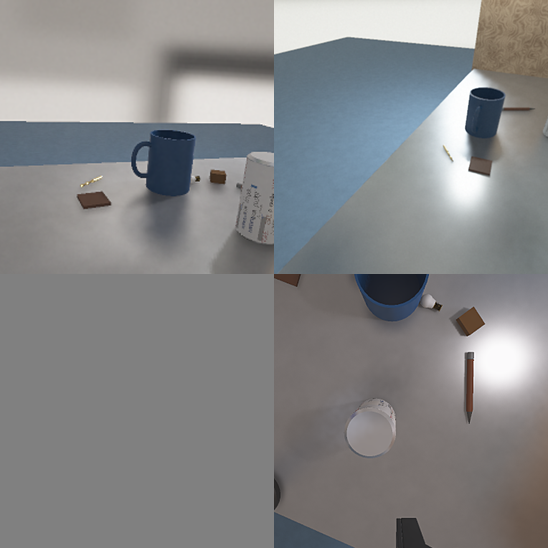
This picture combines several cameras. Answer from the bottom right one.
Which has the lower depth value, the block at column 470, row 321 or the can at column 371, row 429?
The can is in front.

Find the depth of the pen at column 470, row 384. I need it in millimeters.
About 490 mm.

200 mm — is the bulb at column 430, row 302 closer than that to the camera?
No.

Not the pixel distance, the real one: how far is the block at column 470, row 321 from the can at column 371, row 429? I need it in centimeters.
Looks like 22.7 cm.

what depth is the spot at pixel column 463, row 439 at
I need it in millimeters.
The camera is 513 mm from the spot at pixel column 463, row 439.

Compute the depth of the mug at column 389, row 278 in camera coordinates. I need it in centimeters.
I'd say 46.7 cm.

